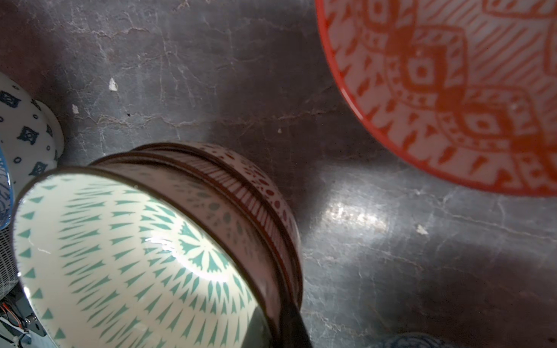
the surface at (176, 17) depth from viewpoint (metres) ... 0.148
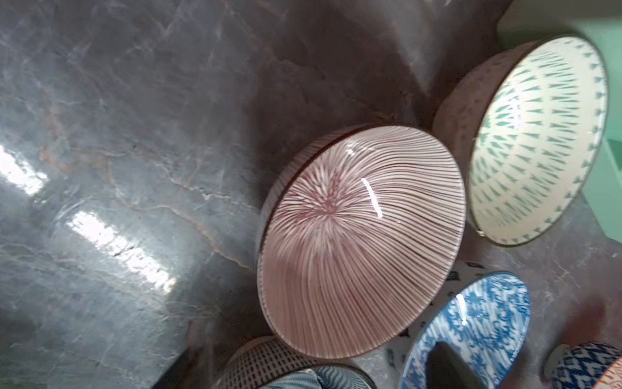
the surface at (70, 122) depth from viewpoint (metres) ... 0.142
